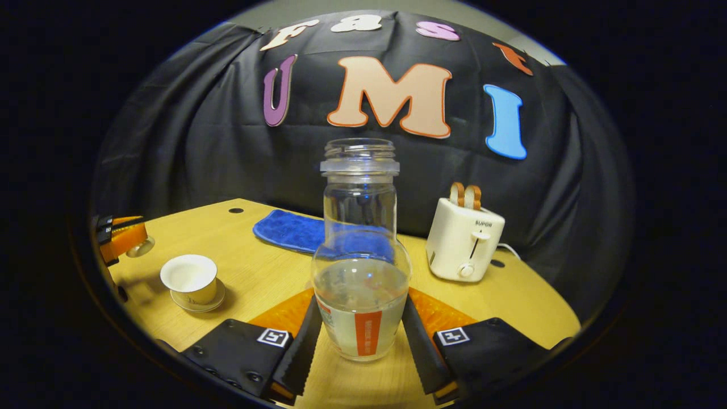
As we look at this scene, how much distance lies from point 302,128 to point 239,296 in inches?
21.65

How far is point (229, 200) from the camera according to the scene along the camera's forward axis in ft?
2.151

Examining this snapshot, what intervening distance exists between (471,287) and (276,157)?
705 millimetres

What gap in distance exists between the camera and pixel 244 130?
1.849 feet

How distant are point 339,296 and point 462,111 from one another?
0.560 meters

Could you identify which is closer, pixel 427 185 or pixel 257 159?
pixel 427 185

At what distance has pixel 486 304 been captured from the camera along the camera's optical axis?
221 millimetres

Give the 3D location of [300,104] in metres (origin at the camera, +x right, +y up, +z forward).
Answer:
(-0.213, 0.401, 0.492)

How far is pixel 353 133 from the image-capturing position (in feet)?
1.591

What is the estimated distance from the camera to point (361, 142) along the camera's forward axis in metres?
0.081

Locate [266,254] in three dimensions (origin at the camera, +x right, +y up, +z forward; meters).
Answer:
(-0.198, -0.104, 0.322)

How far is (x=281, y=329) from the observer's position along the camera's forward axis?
0.227 ft

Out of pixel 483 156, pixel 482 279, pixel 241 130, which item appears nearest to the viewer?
pixel 482 279

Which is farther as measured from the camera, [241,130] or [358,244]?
[241,130]

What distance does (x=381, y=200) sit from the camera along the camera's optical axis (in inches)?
3.29

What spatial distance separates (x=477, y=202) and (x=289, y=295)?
0.396 m

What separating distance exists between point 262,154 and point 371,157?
66.0cm

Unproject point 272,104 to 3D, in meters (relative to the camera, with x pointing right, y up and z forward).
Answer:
(-0.331, 0.431, 0.493)

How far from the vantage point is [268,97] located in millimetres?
496

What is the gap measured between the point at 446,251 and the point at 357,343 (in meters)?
0.261

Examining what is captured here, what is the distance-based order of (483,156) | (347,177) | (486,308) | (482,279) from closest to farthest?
(347,177) → (486,308) → (482,279) → (483,156)

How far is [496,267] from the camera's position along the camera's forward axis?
0.358 meters

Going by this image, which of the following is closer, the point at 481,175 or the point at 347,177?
the point at 347,177
